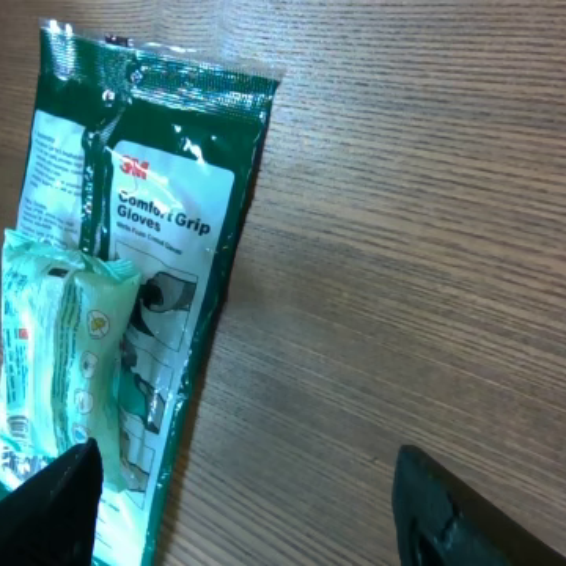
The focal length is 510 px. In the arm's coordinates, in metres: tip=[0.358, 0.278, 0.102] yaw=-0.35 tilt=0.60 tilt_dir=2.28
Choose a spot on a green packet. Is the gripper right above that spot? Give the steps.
Green packet: pixel (151, 115)
Where the gripper would land: (402, 337)
Gap right in the image ≈ -0.113 m
Gap up in the image ≈ 0.088 m
Image right, in the arm's axes = (cos(yaw), sin(yaw)) = (cos(-0.35), sin(-0.35)) = (0.939, -0.343)
Image up, in the arm's axes = (-sin(yaw), cos(yaw)) = (0.343, 0.939)
Move = gap right × image right + gap up × image up = -0.113 × (0.939, -0.343) + 0.088 × (0.343, 0.939) = (-0.076, 0.121) m
Target = tip + move = (0.358, 0.278) + (-0.076, 0.121) = (0.282, 0.399) m
Distance to move = √((-0.076)² + 0.121²) = 0.143 m
Lined up (within 0.02 m)? 0.143 ≥ 0.02, so no
